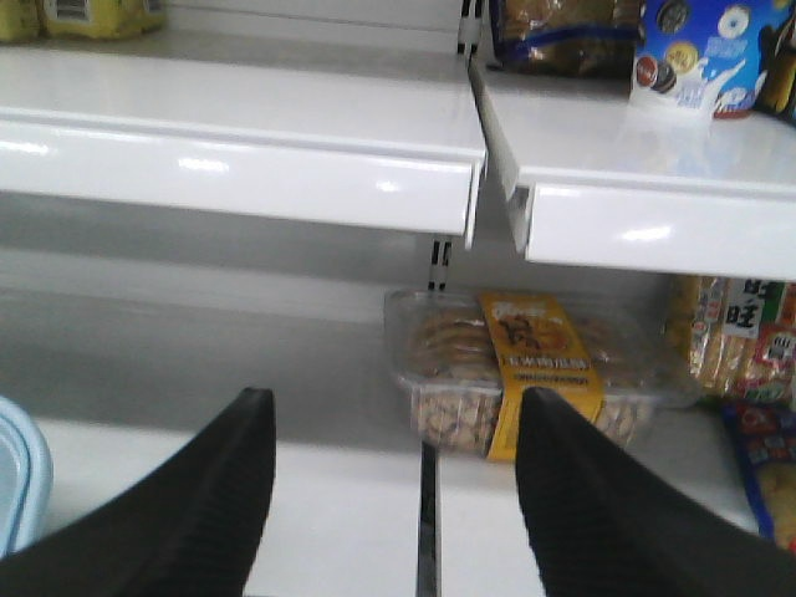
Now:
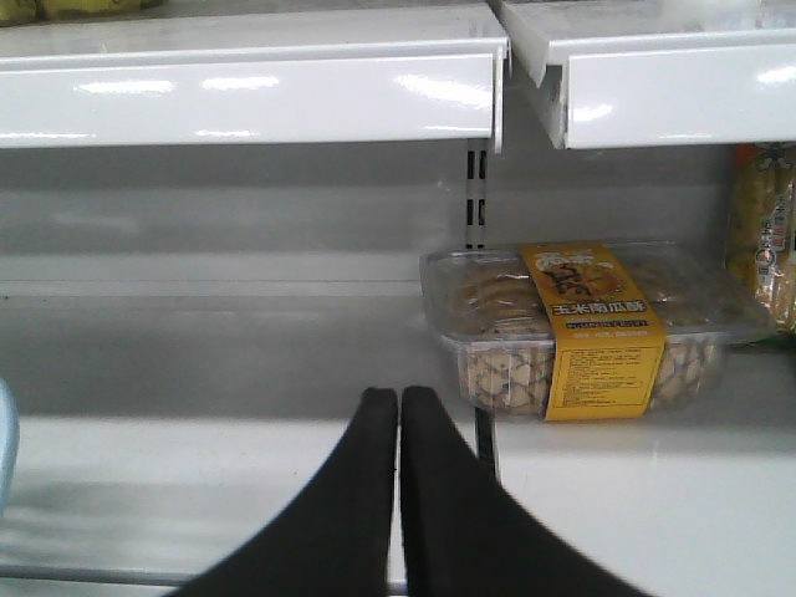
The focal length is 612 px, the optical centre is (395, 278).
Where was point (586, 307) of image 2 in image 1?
[534, 361]
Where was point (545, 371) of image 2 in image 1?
[491, 415]
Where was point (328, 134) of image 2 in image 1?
[319, 217]
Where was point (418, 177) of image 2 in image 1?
hidden
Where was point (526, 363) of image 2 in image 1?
[475, 406]
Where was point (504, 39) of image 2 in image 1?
[482, 151]
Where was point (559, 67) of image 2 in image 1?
[526, 190]
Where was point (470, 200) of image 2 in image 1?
[437, 242]
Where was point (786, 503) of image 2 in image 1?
hidden
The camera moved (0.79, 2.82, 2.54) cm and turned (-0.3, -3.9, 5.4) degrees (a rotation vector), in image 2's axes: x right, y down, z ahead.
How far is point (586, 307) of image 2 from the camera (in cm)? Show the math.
Same point in image 1: (534, 361)
Lens distortion: small
Without the rotation = (534, 361) rotated by (0.3, 3.9, -5.4) degrees = (586, 344)
Disparity in y = 344 − 307 = 37 px
Pixels from centre = 344 − 278 = 66 px
Depth = (focal length × move down − pixels from centre × move ahead) / disparity = (612 × 2.82 − 66 × 2.54) / 37 = (1725.84 − 167.64) / 37 = 1558.2 / 37 = 42.1 cm
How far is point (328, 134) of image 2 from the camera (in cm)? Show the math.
Same point in image 1: (319, 217)
Lens distortion: small
Without the rotation = (319, 217) rotated by (0.3, 3.9, -5.4) degrees = (355, 220)
Disparity in y = 220 − 134 = 86 px
Pixels from centre = 220 − 278 = -58 px
Depth = (focal length × move down − pixels from centre × move ahead) / disparity = (612 × 2.82 − (-58) × 2.54) / 86 = (1725.84 − (-147.32)) / 86 = 1873.16 / 86 = 21.8 cm
